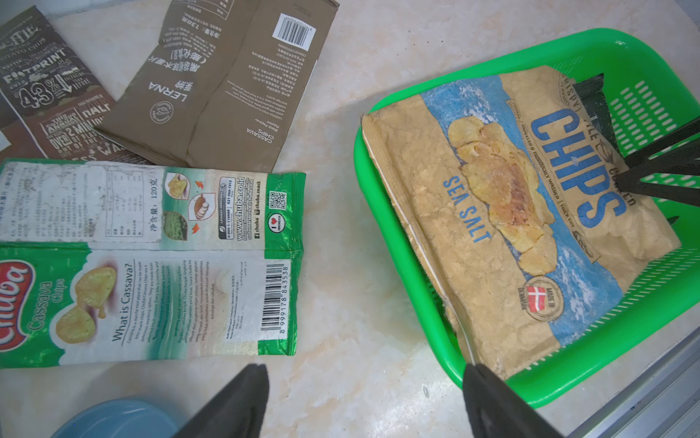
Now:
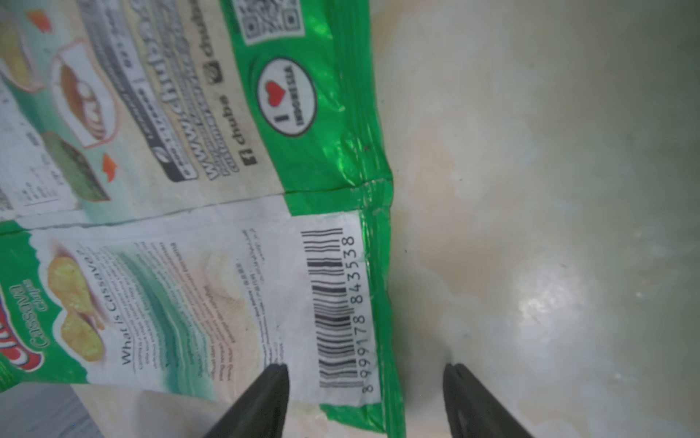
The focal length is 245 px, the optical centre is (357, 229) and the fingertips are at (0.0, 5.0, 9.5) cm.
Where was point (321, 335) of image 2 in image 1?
[265, 307]
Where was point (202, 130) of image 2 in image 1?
[245, 225]
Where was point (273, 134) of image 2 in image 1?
[269, 231]
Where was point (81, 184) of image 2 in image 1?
[174, 232]
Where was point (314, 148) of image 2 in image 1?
[281, 237]
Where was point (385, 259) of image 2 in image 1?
[297, 277]
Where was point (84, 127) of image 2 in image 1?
[195, 214]
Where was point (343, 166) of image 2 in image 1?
[288, 244]
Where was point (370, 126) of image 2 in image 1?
[299, 235]
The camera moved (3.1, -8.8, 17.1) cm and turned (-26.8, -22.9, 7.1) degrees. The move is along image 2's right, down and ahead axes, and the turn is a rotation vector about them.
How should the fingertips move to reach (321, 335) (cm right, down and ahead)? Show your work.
Same point in image 1: (265, 307)
Lens distortion: small
With the camera's turn undone = (265, 307) rotated by (26.8, 22.9, -7.1) degrees = (372, 191)
Disparity in y = 191 - 335 = -144 px
Pixels from centre = 191 - 229 = -38 px
Depth = (focal length × move down - pixels from centre × move ahead) / disparity = (245 × (-8.8) - (-38) × 17.1) / (-144) = (-2156 - (-649.8)) / (-144) = -1506.2 / (-144) = 10.5 cm
Right of the camera ≈ -1.6 cm
Down from the camera ≈ 4.3 cm
From the fingertips = (right, down, depth) - fingertips = (-1.6, 4.3, 10.5) - (0.0, 5.0, 9.5) = (-1.6, -0.7, 1.0) cm
Is that point where the fingertips would close? maybe
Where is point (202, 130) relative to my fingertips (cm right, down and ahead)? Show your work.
Same point in image 1: (245, 225)
Lens distortion: small
With the camera's turn undone = (245, 225) rotated by (26.8, 22.9, -7.1) degrees = (338, 115)
Disparity in x = 338 - 202 = 136 px
Pixels from centre = 338 - 357 = -19 px
Depth = (focal length × move right - pixels from centre × move ahead) / disparity = (245 × 3.1 - (-19) × 17.1) / 136 = (759.5 - (-324.9)) / 136 = 1084.4 / 136 = 8.0 cm
Right of the camera ≈ -5.0 cm
Down from the camera ≈ -3.0 cm
From the fingertips = (right, down, depth) - fingertips = (-5.0, -3.0, 8.0) - (0.0, 5.0, 9.5) = (-5.0, -8.0, -1.5) cm
Is that point where the fingertips would close? no
